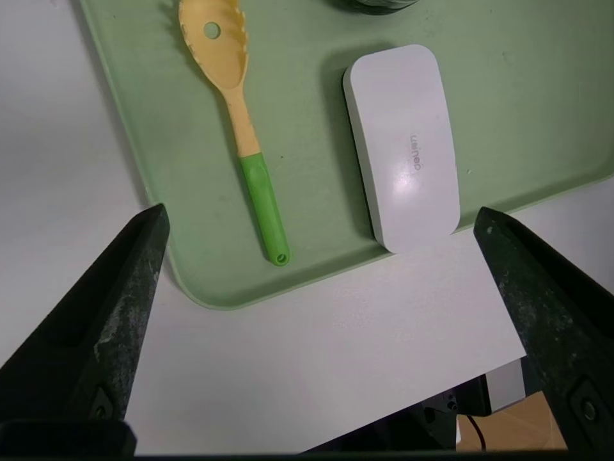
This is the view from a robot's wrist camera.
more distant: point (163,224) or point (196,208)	Point (196,208)
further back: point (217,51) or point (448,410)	Point (448,410)
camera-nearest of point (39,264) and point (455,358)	Point (39,264)
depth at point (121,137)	24.2 centimeters
